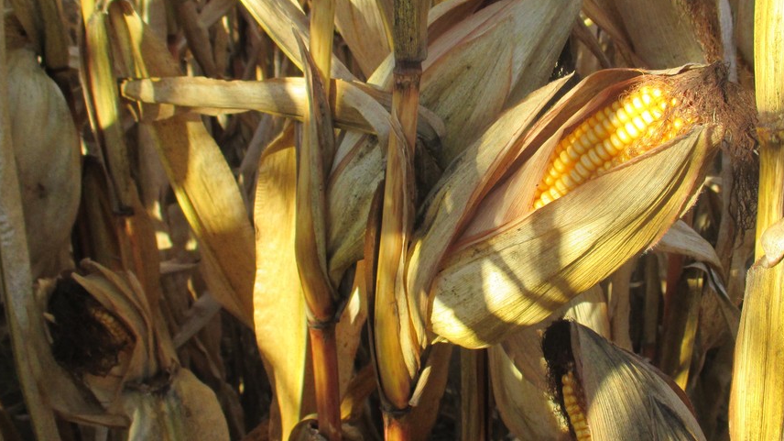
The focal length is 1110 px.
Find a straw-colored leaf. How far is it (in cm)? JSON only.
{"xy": [271, 101], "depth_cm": 66.6}
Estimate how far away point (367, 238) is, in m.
0.642
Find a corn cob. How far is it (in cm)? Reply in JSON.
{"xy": [613, 138], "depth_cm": 63.8}
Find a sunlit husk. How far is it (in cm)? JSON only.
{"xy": [462, 79], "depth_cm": 69.5}
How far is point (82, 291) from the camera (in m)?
0.799
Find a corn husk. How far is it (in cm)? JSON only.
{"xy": [576, 237], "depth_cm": 60.5}
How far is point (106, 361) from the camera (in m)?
0.818
